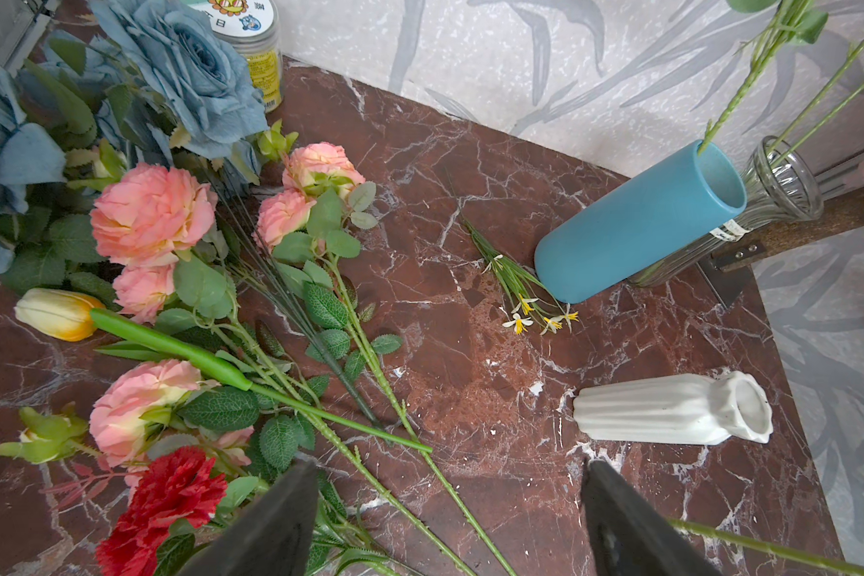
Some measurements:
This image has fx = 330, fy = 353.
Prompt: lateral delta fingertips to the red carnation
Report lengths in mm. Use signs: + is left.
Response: 159

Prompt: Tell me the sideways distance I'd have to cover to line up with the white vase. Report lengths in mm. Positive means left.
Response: -202

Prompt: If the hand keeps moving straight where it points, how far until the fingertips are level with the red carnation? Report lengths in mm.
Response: 57

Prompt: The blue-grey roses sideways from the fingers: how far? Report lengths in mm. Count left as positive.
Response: 174

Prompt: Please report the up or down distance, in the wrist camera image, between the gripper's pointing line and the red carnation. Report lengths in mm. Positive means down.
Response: 90

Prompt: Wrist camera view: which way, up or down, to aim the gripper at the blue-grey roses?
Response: up

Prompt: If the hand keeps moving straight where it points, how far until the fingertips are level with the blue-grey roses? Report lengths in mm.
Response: 193

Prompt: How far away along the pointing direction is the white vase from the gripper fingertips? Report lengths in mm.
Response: 162

